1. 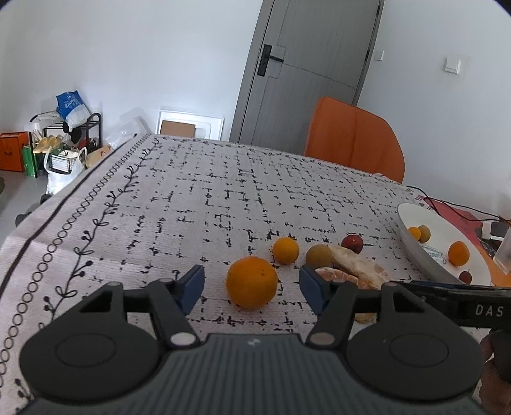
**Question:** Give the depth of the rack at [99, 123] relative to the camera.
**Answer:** 141.4 cm

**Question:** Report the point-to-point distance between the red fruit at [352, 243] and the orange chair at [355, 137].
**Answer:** 70.1 cm

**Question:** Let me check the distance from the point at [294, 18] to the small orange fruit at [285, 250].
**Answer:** 170.5 cm

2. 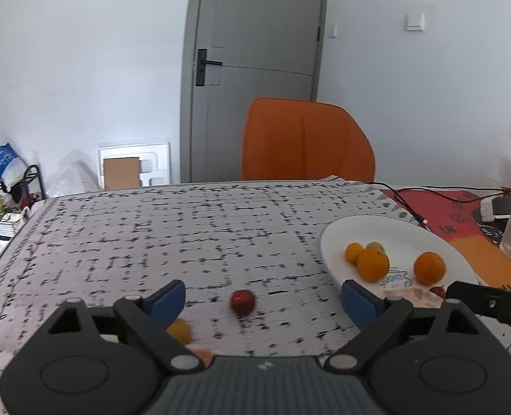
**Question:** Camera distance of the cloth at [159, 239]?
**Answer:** 33.2 cm

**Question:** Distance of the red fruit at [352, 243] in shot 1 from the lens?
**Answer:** 24.2 cm

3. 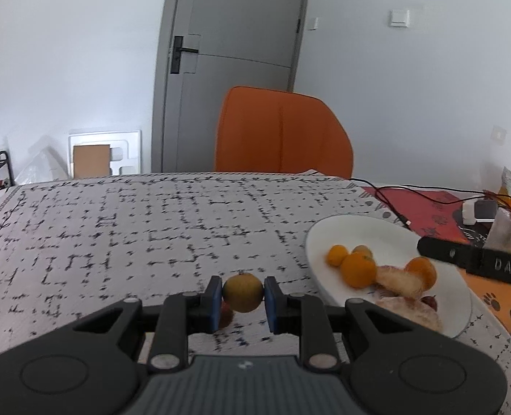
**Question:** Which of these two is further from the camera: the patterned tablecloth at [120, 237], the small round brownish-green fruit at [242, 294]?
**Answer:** the patterned tablecloth

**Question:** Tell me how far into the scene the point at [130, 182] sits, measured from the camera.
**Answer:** 40.5 cm

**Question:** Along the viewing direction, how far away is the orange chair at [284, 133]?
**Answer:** 80.6 cm

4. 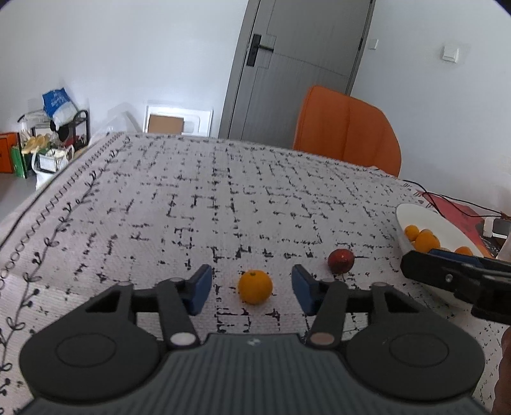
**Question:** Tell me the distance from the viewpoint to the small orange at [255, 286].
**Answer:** 16.2 cm

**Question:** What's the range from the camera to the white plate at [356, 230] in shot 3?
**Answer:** 32.5 cm

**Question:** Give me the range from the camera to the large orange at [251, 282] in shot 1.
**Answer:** 15.4 cm

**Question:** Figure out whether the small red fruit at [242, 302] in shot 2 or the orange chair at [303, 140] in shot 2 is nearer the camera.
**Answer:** the small red fruit

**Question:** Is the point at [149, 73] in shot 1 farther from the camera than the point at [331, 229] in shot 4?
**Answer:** yes

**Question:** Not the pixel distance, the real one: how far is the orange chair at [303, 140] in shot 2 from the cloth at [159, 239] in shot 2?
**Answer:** 62.6 cm

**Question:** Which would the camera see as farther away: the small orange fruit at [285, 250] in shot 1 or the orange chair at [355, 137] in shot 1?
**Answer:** the orange chair

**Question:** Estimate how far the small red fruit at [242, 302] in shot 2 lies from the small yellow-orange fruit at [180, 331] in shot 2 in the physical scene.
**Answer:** 6.2 cm

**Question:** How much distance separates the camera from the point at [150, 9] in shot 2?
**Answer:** 118.3 cm

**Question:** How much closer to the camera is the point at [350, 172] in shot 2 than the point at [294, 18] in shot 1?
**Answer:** 36.1 cm

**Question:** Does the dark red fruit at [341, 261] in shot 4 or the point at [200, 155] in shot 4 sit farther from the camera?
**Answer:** the point at [200, 155] in shot 4

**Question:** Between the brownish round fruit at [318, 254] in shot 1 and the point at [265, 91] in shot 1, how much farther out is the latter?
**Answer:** 128.5 cm

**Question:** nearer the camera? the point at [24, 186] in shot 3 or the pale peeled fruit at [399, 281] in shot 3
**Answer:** the pale peeled fruit at [399, 281] in shot 3

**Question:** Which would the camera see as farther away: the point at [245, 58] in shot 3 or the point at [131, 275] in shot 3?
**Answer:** the point at [245, 58] in shot 3

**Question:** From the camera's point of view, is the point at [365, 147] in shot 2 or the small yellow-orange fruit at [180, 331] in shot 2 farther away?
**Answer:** the point at [365, 147] in shot 2

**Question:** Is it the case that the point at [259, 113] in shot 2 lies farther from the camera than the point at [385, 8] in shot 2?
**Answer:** no

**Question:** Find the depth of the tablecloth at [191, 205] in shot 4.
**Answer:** 24.4 cm

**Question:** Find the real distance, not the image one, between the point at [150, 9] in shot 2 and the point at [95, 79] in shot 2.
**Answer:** 52.9 cm

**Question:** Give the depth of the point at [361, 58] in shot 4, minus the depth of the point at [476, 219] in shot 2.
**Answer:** 85.8 cm

